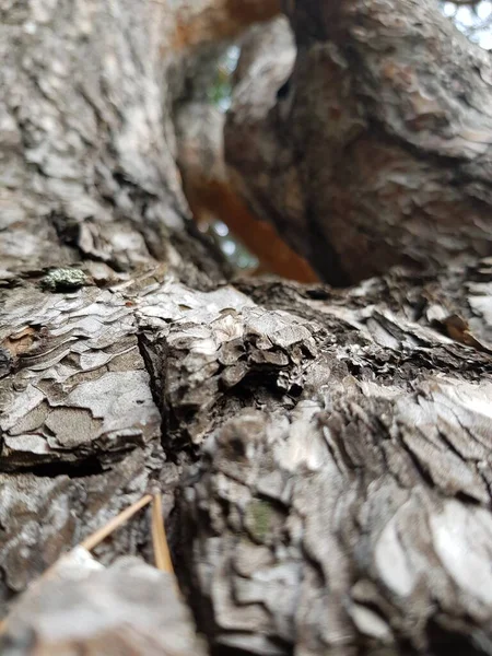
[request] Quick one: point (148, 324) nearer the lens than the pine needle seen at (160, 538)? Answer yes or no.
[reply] No
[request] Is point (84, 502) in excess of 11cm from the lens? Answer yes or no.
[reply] Yes
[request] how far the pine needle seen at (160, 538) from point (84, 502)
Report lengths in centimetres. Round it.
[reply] 2
